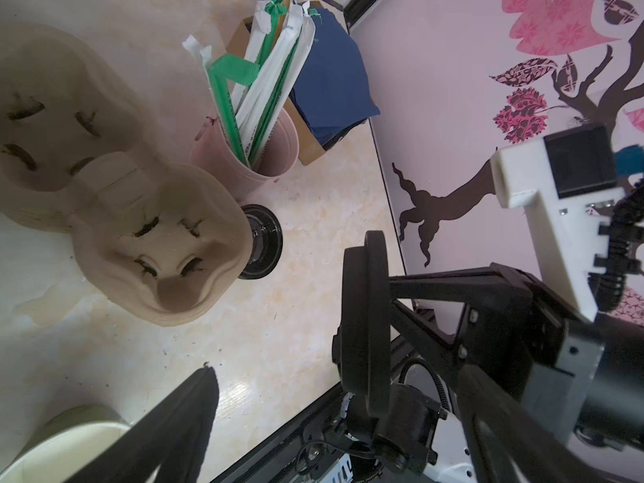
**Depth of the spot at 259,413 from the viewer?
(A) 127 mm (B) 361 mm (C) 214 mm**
B

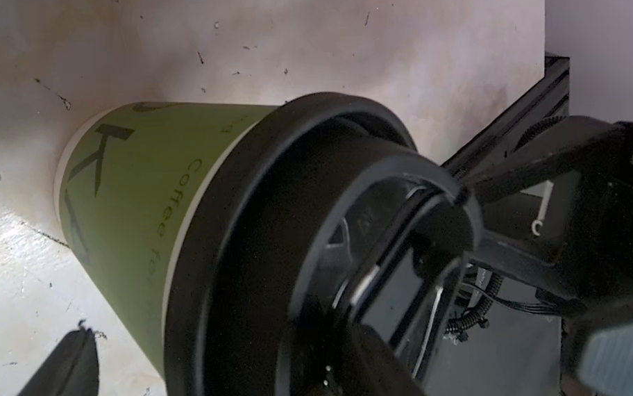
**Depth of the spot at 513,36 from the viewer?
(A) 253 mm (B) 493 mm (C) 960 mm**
B

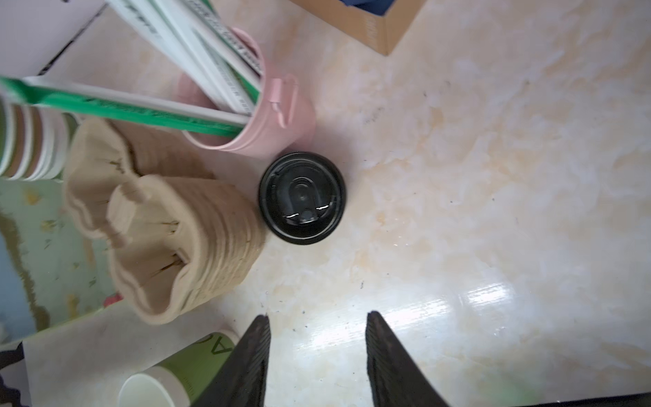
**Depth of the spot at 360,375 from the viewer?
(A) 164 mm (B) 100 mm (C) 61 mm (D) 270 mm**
D

